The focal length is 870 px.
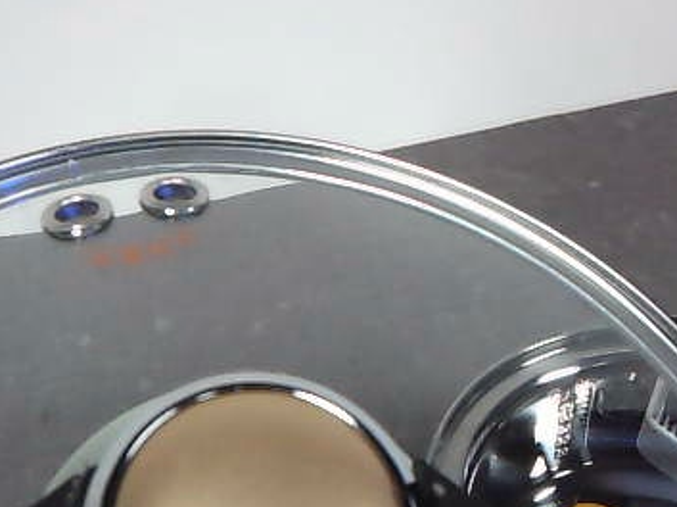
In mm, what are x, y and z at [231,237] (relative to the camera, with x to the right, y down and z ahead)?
(-99, -15, 804)

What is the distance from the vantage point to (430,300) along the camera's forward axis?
0.703m

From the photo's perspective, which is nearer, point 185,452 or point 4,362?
point 185,452

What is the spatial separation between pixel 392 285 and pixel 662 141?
31.6 cm

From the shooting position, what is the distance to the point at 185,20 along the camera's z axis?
2.496ft

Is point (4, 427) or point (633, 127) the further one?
point (633, 127)

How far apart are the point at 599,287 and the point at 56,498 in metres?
0.144

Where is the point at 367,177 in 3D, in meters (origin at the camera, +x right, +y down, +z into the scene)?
(0.007, -0.020, 0.230)

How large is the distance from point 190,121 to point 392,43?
197 millimetres

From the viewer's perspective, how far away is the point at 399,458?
4.43 inches

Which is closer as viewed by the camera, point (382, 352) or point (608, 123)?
point (382, 352)

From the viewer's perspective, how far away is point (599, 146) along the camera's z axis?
2.817 feet

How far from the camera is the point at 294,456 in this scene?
0.352ft

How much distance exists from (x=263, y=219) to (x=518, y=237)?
0.612 meters

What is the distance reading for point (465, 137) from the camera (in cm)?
90.1

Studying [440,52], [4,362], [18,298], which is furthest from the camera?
[440,52]

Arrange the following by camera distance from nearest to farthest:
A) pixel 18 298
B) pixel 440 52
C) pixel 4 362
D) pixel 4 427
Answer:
pixel 4 427 < pixel 4 362 < pixel 18 298 < pixel 440 52

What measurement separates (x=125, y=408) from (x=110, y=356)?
6.5cm

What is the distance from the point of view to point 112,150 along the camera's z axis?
0.711 ft

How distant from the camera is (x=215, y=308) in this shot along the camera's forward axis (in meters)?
0.719

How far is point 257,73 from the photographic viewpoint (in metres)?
0.805

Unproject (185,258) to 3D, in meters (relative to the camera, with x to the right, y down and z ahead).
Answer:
(-0.139, 0.004, 0.784)

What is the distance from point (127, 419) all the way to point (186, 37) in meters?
0.701
